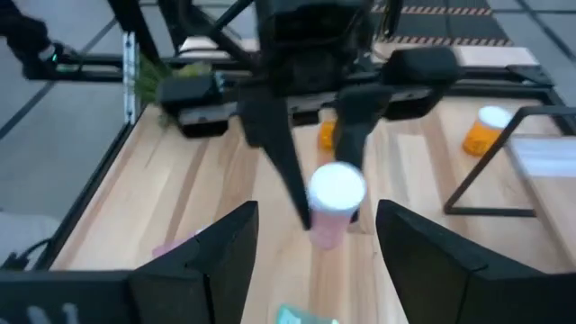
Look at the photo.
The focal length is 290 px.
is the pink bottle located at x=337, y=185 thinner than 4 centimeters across Yep.
